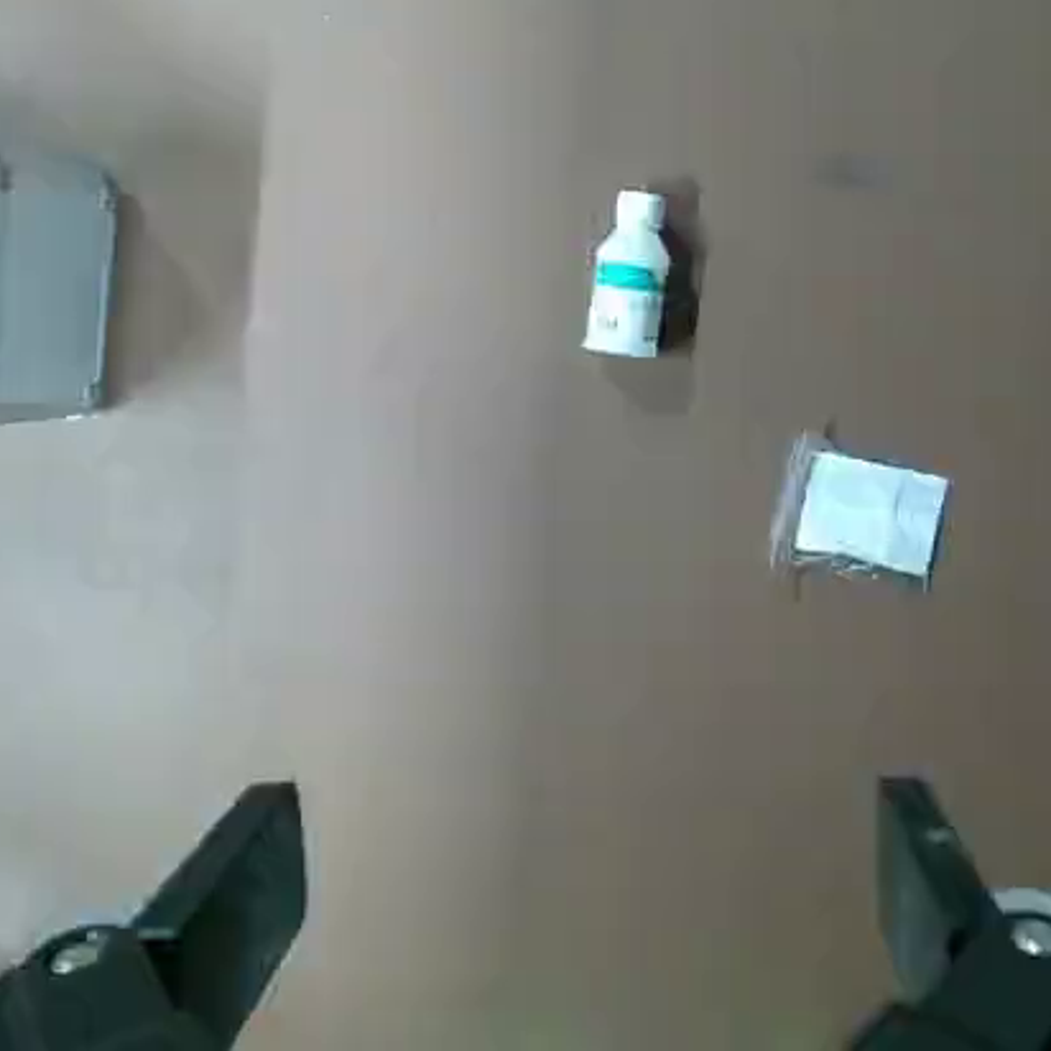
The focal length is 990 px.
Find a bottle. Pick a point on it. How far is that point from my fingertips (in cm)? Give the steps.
Where the fingertips would meet: pixel (597, 789), depth ≈ 15.6 cm
Bottle: pixel (633, 261), depth ≈ 59.3 cm
Forward = object depth - fingertip depth = 59.3 - 15.6 = 43.7 cm
Right of the fingertips ≈ -0.2 cm
Down from the fingertips ≈ -16.4 cm
Total distance = √(forward² + right² + down²) = √(43.7² + (-0.2)² + (-16.4)²) = 46.7 cm
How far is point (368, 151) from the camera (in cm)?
63.9
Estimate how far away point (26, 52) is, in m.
0.646
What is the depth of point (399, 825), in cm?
68.3
